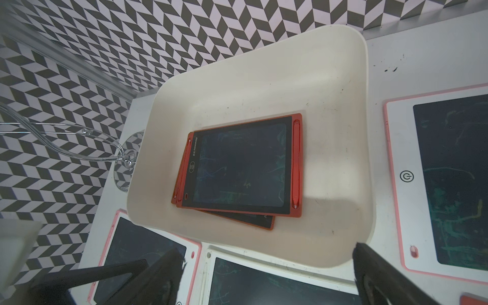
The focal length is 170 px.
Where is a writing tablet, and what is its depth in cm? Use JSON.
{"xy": [240, 169], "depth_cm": 29.2}
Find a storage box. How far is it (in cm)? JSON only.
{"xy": [263, 66], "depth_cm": 28.1}
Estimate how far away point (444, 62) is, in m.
0.226
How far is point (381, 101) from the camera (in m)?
0.242
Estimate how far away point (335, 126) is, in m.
0.254
